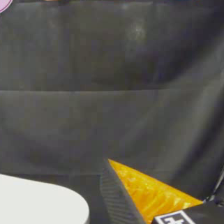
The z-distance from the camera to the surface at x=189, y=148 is 0.91 m.
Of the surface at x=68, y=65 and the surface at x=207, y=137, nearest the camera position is the surface at x=68, y=65.
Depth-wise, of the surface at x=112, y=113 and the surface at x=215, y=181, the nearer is the surface at x=112, y=113.
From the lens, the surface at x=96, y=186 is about 0.92 m away.
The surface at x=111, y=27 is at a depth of 0.76 m.
